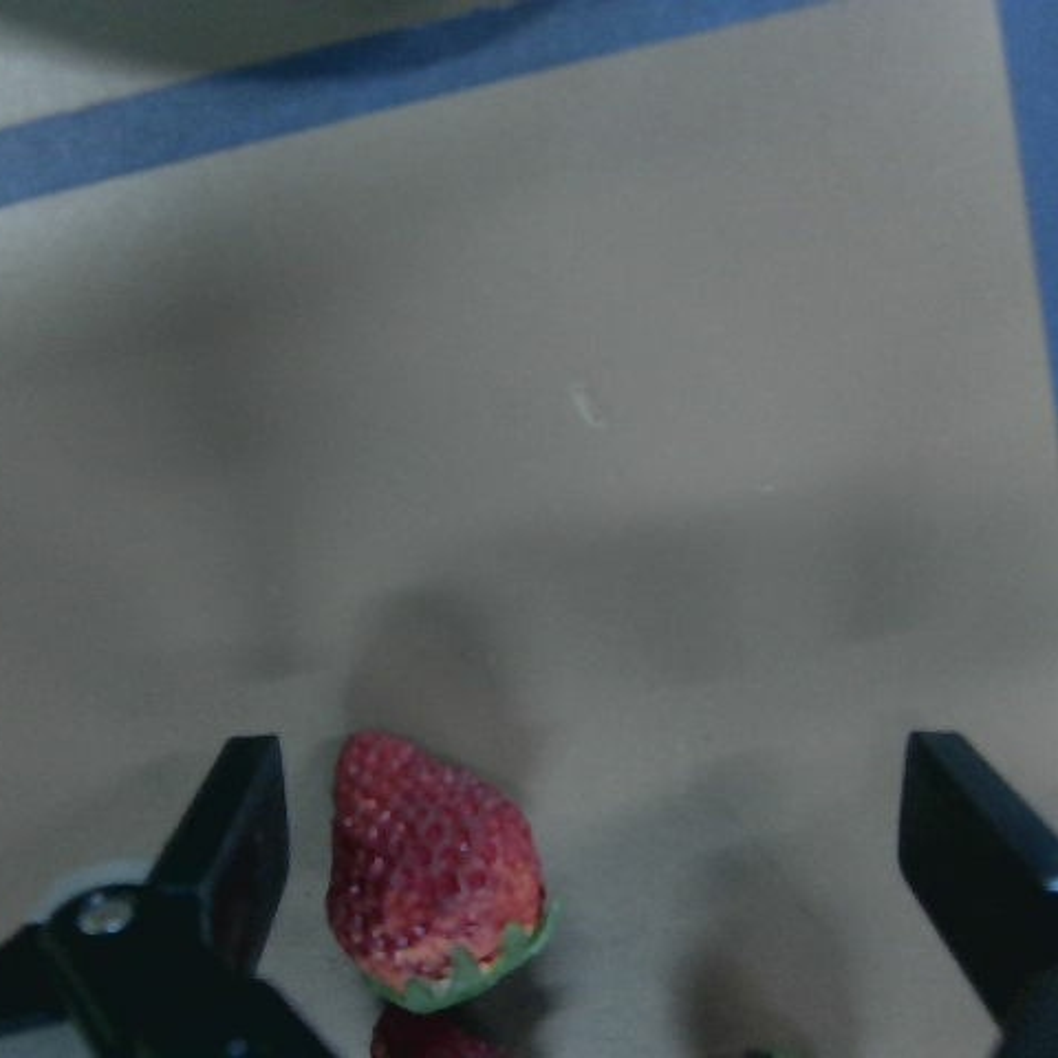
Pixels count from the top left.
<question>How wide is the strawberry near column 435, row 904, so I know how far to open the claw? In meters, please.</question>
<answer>0.029</answer>
